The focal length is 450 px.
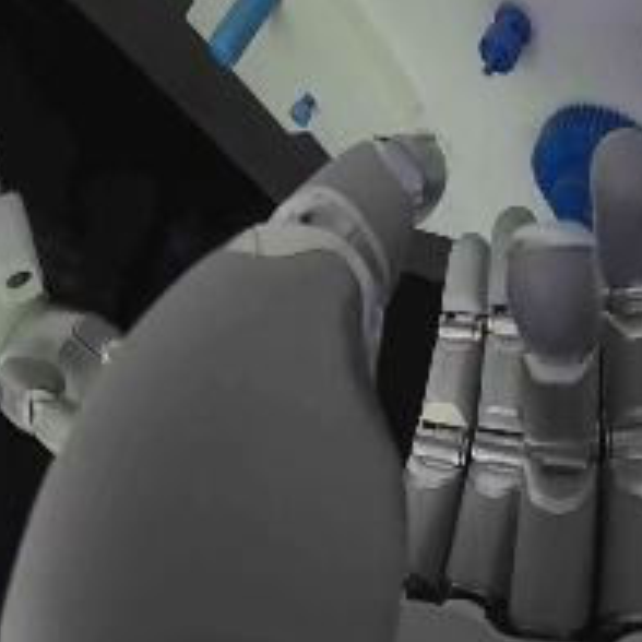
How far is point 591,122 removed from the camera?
13.1 cm

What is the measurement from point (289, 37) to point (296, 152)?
0.746 feet

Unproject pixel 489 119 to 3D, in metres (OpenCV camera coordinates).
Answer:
(0.076, -0.075, 0.186)

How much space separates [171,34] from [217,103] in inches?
4.05

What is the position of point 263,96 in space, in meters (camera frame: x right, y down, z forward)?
(-0.043, -0.131, 0.308)

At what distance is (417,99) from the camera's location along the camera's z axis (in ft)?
0.686

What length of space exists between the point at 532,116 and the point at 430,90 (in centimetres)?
5.4

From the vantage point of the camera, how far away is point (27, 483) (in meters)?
1.141

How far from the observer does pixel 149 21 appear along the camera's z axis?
1.297ft

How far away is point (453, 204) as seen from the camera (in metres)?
0.293

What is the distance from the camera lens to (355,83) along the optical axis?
218 mm

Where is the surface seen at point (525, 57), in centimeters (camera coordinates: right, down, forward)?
(7.3, -7.8, 14.0)

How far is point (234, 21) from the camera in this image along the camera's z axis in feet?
0.592

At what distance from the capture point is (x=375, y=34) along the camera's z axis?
18.6 cm

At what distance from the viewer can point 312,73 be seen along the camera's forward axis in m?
0.237
